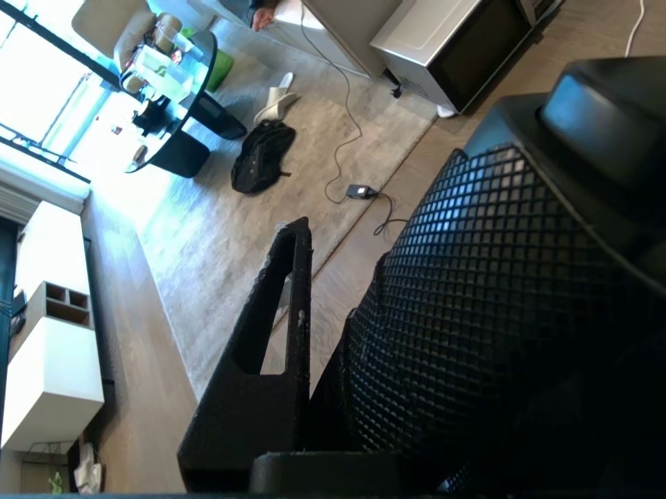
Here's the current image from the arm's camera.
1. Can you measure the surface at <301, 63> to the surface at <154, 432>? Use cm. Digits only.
215.7
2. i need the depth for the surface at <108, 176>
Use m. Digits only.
4.065
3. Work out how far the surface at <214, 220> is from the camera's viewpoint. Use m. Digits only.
2.547
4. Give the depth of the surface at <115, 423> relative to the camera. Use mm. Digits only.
2383
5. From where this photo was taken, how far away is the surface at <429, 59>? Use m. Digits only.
1.463
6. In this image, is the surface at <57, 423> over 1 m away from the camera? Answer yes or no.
yes
